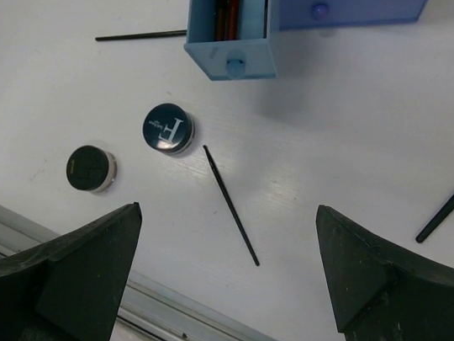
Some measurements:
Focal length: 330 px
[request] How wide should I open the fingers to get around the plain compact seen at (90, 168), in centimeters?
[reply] The real-world width of the plain compact seen at (90, 168) is close to 7 cm.
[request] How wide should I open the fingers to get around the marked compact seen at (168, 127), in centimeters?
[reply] The real-world width of the marked compact seen at (168, 127) is close to 7 cm.
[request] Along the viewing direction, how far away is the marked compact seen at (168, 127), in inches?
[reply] Along the camera's viewing axis, the marked compact seen at (168, 127) is 17 in out.
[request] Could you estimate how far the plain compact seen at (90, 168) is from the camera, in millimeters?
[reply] The range from the camera to the plain compact seen at (90, 168) is 438 mm.
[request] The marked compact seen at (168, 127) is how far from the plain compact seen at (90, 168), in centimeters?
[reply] The real-world distance between the plain compact seen at (90, 168) and the marked compact seen at (168, 127) is approximately 12 cm.
